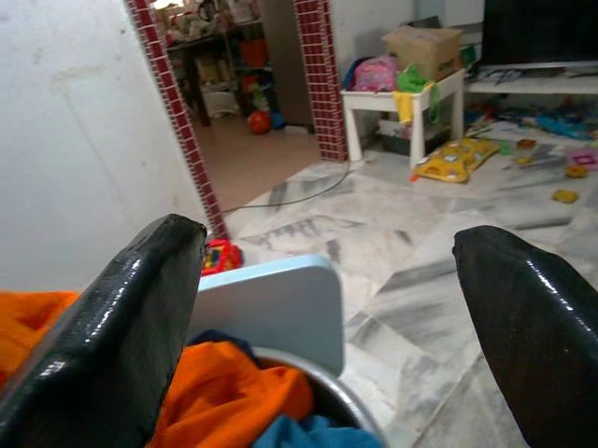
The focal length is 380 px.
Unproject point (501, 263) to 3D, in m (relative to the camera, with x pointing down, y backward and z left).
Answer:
(0.009, -0.079, -0.043)

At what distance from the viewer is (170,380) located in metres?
0.081

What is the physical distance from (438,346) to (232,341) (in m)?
0.735

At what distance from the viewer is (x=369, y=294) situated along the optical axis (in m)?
1.146

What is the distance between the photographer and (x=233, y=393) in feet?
0.891

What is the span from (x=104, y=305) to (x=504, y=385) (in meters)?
0.083

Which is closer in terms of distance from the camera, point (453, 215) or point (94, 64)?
point (94, 64)

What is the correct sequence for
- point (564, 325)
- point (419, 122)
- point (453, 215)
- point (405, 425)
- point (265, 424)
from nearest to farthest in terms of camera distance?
point (564, 325), point (265, 424), point (405, 425), point (453, 215), point (419, 122)

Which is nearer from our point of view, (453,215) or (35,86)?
(35,86)

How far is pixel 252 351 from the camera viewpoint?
37.7 cm

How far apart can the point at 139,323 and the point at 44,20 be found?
1.338m

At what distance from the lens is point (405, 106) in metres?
1.591

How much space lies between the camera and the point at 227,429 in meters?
0.232

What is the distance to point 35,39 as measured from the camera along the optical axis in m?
1.056

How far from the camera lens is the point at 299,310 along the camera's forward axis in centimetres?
42.0

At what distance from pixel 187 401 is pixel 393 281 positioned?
100.4 cm

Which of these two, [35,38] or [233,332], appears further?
[35,38]

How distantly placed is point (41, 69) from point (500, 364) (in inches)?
52.64

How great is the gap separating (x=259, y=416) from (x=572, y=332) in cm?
22.5

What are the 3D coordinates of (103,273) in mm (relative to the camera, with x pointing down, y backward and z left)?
(10, -70, 36)

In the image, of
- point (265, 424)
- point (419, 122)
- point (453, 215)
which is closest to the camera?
point (265, 424)

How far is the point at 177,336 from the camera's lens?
0.274ft

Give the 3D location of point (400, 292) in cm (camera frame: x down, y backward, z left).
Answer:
(21.3, -112.8, -30.5)
